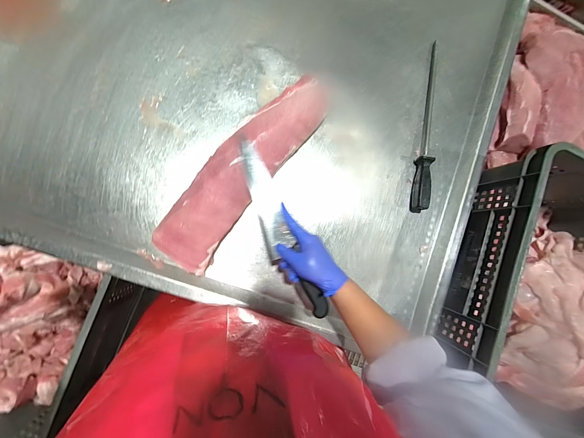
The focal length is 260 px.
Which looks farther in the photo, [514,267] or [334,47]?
[334,47]

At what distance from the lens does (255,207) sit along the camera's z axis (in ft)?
1.865

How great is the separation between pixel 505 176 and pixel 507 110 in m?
0.308

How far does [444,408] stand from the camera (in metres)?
0.280

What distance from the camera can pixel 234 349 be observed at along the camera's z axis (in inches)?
12.13

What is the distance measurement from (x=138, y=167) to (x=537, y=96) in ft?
3.403

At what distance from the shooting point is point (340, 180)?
0.602m

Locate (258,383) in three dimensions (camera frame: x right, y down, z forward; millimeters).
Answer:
(-32, 158, 252)

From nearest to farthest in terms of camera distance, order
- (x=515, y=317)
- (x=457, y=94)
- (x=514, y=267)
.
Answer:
(x=514, y=267) < (x=515, y=317) < (x=457, y=94)

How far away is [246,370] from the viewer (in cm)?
27.0

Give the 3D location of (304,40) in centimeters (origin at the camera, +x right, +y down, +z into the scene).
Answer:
(2.9, -40.9, 60.2)

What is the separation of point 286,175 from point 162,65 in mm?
353

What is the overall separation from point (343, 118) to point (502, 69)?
414mm

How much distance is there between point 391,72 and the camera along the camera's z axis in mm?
622

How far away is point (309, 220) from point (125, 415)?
43.0 centimetres

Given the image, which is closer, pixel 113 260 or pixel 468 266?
pixel 113 260

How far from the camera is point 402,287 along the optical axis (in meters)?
0.602

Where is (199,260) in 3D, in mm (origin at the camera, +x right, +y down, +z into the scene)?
(-180, 80, 508)

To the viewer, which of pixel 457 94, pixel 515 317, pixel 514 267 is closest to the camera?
pixel 514 267

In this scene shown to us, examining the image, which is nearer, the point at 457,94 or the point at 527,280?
the point at 527,280

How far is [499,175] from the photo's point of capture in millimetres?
577

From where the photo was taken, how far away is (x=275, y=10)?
59.7 centimetres

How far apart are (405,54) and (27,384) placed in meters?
1.295
